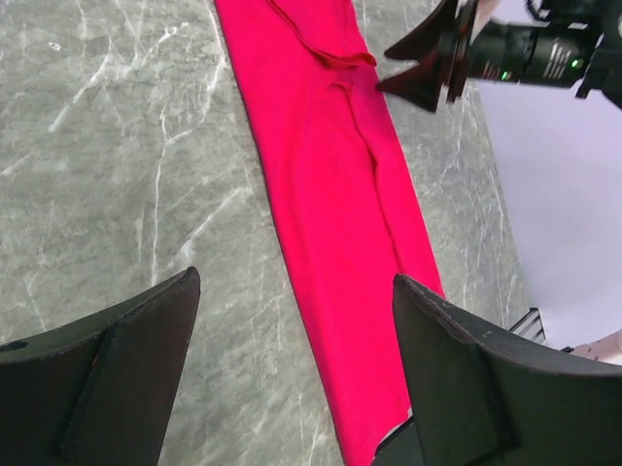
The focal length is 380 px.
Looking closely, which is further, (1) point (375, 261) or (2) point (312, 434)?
(1) point (375, 261)

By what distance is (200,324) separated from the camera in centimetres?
31.9

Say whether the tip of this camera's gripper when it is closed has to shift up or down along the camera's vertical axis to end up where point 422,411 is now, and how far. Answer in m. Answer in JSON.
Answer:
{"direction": "down", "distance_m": 0.033}

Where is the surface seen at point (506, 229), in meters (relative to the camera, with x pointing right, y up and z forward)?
(0.410, 0.012, 0.786)

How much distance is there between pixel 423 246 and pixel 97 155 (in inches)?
16.77

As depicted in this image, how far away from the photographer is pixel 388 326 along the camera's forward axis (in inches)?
18.75

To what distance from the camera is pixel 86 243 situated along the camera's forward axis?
272mm

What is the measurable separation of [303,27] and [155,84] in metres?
0.210

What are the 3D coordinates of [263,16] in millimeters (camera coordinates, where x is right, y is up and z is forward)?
(-50, 240, 413)

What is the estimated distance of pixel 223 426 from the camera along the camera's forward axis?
31.8 cm

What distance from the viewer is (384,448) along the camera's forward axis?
0.440 meters

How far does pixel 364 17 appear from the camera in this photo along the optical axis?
1.831 ft

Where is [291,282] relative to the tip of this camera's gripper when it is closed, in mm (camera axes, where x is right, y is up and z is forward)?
(-13, -31, 242)

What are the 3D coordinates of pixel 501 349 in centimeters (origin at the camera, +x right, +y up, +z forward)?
(3.9, -2.3, 7.6)

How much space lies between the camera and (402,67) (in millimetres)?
596

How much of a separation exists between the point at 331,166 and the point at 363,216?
0.076 meters

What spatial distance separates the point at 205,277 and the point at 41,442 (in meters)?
0.266

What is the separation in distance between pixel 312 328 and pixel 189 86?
263 mm

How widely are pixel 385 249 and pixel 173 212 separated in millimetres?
280

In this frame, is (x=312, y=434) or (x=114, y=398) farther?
(x=312, y=434)

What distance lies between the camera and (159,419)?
112 mm

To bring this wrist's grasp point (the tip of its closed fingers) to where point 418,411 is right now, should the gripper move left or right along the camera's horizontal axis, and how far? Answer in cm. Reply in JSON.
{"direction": "right", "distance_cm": 3.8}

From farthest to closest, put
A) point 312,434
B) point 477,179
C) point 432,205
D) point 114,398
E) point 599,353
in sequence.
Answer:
point 477,179 → point 432,205 → point 599,353 → point 312,434 → point 114,398

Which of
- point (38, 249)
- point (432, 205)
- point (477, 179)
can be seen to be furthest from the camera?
point (477, 179)

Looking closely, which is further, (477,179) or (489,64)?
(477,179)

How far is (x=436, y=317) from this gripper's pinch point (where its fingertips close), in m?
0.065

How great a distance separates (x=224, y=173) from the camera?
1.174 ft
